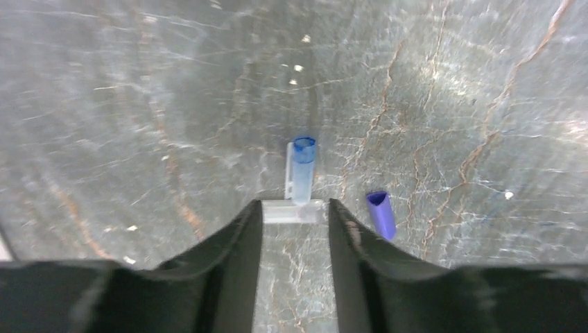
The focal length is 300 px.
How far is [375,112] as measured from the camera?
14.8 cm

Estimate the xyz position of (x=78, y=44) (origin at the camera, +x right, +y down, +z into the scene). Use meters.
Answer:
(-0.112, -0.063, 0.151)

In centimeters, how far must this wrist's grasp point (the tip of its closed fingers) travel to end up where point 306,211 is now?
4.5

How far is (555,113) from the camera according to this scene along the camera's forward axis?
0.441 feet

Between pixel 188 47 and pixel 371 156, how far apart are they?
107mm

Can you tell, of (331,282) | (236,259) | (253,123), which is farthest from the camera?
(331,282)

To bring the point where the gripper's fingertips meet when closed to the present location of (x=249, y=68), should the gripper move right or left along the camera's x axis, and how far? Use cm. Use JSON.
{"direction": "left", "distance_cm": 2.2}

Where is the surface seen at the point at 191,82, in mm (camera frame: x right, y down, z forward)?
(-55, -44, 154)

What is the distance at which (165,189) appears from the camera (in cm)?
20.2

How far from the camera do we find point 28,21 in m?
0.148

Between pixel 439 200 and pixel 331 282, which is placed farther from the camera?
pixel 331 282

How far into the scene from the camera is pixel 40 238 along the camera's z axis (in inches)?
10.31

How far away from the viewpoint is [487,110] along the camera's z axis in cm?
13.8

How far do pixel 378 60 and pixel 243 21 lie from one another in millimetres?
63

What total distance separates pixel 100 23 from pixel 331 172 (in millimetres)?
138

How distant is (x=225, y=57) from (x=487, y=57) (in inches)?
4.59

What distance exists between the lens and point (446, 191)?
16.8 centimetres

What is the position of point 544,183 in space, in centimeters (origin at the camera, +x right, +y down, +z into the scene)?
(12.9, 0.8, 15.5)

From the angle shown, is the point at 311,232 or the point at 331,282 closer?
the point at 311,232

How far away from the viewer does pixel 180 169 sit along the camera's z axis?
0.189m

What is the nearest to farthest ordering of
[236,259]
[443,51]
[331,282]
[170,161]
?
[236,259]
[443,51]
[170,161]
[331,282]

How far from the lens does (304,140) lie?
163mm

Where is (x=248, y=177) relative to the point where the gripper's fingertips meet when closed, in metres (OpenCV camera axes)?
(-0.029, -0.013, 0.035)

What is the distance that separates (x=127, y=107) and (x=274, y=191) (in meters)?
0.097

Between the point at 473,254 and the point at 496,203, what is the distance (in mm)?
44

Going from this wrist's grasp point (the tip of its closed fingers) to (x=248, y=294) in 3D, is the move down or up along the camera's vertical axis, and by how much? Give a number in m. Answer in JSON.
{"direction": "down", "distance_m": 0.024}

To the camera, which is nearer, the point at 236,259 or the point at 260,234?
the point at 236,259
